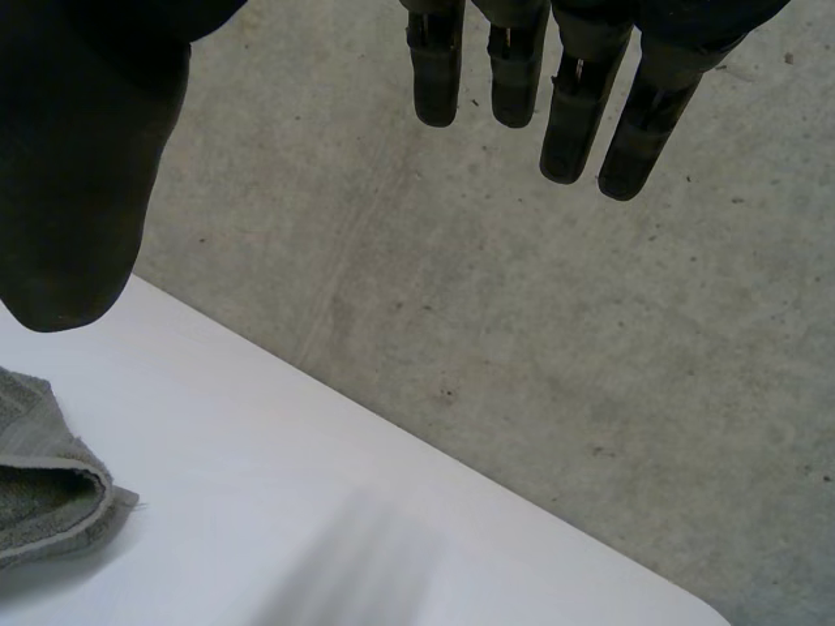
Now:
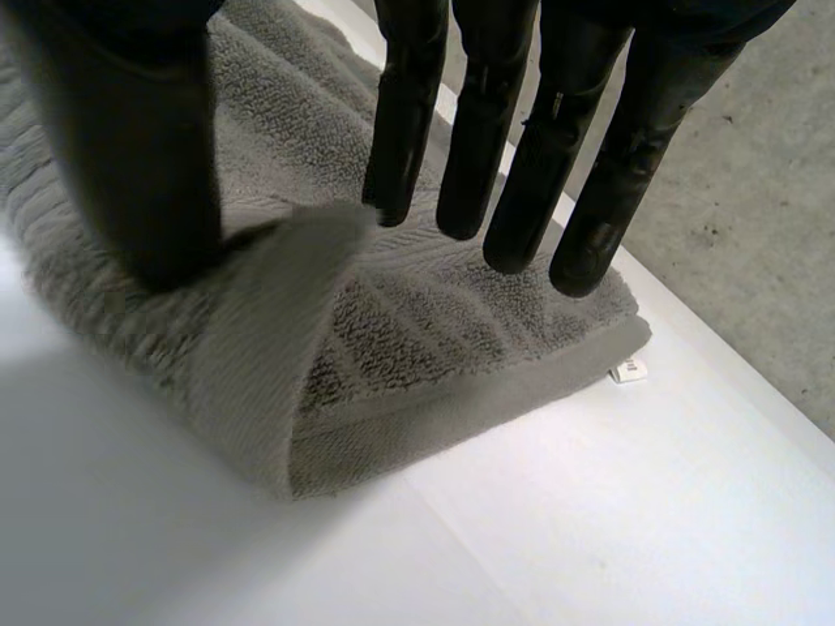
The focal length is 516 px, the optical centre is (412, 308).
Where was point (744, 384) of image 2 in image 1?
[491, 527]
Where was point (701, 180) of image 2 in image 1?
[425, 356]
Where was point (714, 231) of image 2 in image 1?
[448, 393]
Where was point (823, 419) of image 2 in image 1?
[575, 517]
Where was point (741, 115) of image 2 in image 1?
[435, 304]
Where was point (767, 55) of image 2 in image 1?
[436, 260]
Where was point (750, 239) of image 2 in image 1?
[475, 393]
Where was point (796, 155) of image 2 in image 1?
[481, 327]
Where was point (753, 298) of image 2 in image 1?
[494, 437]
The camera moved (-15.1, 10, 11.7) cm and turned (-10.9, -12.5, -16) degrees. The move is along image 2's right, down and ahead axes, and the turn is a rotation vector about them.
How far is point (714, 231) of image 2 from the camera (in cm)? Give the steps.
Same point in image 1: (448, 393)
Lens distortion: small
With the camera's turn undone = (448, 393) rotated by (10.9, 12.5, 16) degrees = (550, 319)
Disparity in x = 550 - 714 = -164 px
Pixels from centre = 550 - 412 = 138 px
Depth = (focal length * move right - pixels from centre * move ahead) / disparity = (516 * (-15.1) - 138 * 11.7) / (-164) = (-7791.6 - 1614.6) / (-164) = -9406.2 / (-164) = 57.4 cm
